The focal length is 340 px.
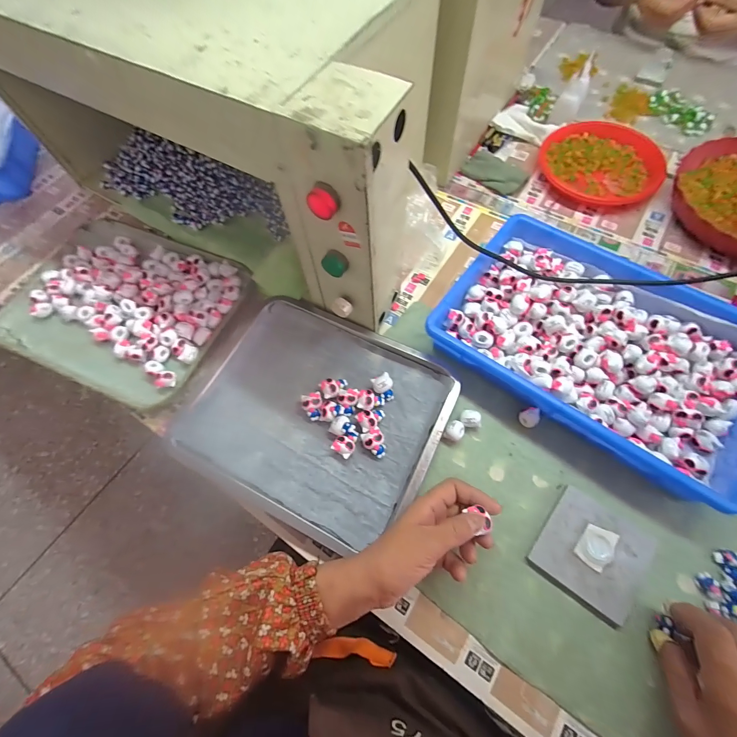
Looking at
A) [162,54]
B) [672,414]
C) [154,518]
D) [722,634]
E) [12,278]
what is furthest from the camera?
[154,518]

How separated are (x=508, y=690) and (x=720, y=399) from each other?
38.4cm

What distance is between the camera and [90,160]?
0.630 meters

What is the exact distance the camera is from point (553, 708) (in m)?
0.318

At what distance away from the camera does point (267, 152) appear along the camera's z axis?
0.988 ft

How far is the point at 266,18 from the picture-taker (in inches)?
12.55

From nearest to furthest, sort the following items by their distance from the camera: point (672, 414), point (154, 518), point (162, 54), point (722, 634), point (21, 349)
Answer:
point (722, 634), point (162, 54), point (672, 414), point (21, 349), point (154, 518)

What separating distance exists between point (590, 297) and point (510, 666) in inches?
16.82

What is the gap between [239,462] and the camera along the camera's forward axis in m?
0.423

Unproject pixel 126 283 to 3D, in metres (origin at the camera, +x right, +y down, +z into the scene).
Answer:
(-0.364, -0.129, 0.517)

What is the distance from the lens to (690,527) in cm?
36.2

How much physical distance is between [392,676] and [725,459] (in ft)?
1.353

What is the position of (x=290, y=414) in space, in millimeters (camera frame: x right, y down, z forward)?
(-102, 60, 451)

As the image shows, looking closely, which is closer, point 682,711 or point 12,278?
point 682,711

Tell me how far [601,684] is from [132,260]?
0.800 meters

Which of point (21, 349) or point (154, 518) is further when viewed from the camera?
point (154, 518)

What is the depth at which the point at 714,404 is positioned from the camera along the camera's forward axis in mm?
385

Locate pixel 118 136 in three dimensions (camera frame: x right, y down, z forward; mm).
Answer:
(-469, -435, 643)

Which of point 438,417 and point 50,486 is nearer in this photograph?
point 438,417

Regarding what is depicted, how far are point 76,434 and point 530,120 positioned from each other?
1.608 metres

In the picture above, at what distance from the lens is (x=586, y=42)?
72.3cm

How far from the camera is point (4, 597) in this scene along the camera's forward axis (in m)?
1.016

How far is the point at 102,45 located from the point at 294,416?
1.353ft
